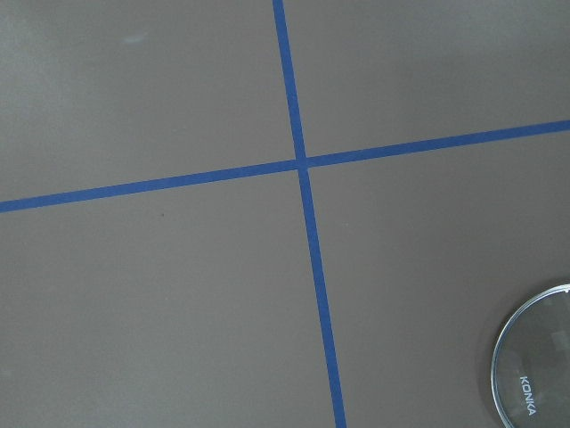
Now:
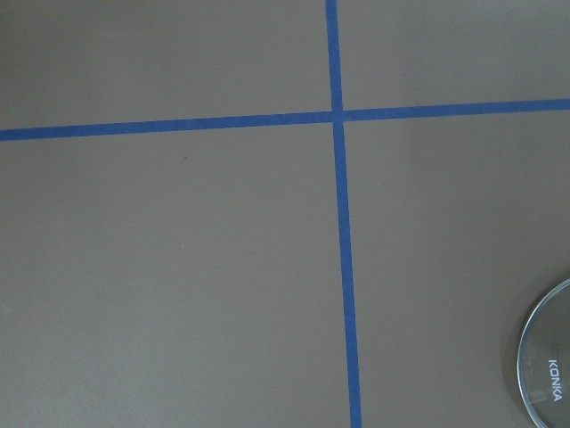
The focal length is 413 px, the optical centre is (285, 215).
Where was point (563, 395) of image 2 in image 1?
[537, 409]
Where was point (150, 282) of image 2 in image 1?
[139, 334]
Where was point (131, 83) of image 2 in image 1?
[106, 149]
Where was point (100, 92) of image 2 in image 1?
[78, 160]
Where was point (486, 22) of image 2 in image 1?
[432, 64]
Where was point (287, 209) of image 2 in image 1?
[262, 255]
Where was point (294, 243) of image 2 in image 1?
[271, 286]
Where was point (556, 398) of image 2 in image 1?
[530, 412]
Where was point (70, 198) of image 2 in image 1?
[58, 262]
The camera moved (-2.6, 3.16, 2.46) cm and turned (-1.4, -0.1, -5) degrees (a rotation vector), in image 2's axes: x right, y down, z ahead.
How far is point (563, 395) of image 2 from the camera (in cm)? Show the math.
Same point in image 1: (537, 409)
Lens distortion: small
With the camera's turn undone = (537, 409) rotated by (1.4, 0.1, 5) degrees = (518, 418)
Shift in x = 518 − 563 = -45 px
Pixels from centre = 518 − 285 = 233 px
Depth = (focal length × move right − pixels from centre × move ahead) ÷ shift = (413 × (-2.6) − 233 × 2.46) ÷ (-45) = (-1073.8 − 573.18) ÷ (-45) = -1646.98 ÷ (-45) = 36.6 cm
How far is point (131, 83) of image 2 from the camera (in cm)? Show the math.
Same point in image 1: (106, 149)
Lens distortion: small
With the camera's turn undone = (106, 149) rotated by (1.4, 0.1, 5) degrees = (113, 123)
Shift in y = 123 − 83 = 40 px
Pixels from centre = 123 − 215 = -92 px
Depth = (focal length × move down − pixels from centre × move ahead) ÷ shift = (413 × 3.16 − (-92) × 2.46) ÷ 40 = (1305.08 − (-226.32)) ÷ 40 = 1531.4 ÷ 40 = 38.3 cm
